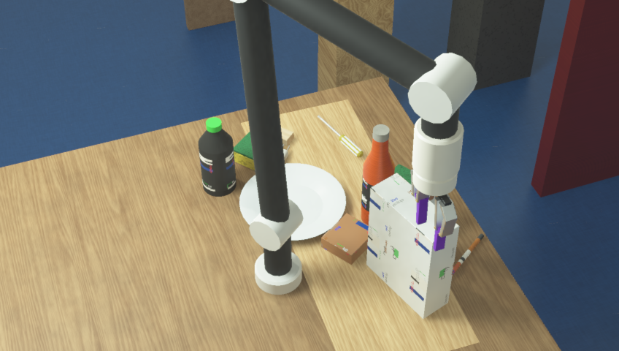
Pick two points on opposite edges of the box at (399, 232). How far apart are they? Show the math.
True size ~ 19.8 cm
Endpoints: (370, 204), (450, 281)
Size in pixels = sqrt((450 - 370)**2 + (281 - 204)**2) = 111 px
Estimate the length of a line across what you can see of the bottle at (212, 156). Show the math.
True size ~ 6.6 cm
Endpoints: (200, 158), (233, 155)
Size in pixels = sqrt((233 - 200)**2 + (158 - 155)**2) = 33 px
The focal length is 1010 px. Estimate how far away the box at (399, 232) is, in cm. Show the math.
Depth = focal length * true size / size in pixels = 1010 * 19.8 / 111 = 180.2 cm
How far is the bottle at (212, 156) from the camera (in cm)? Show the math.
Depth = focal length * true size / size in pixels = 1010 * 6.6 / 33 = 202.0 cm
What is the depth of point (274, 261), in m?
1.819
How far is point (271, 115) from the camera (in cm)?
159.0
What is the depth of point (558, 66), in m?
2.966
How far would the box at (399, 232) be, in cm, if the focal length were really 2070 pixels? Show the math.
Depth = focal length * true size / size in pixels = 2070 * 19.8 / 111 = 369.2 cm
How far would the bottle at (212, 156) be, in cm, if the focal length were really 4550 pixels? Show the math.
Depth = focal length * true size / size in pixels = 4550 * 6.6 / 33 = 910.0 cm
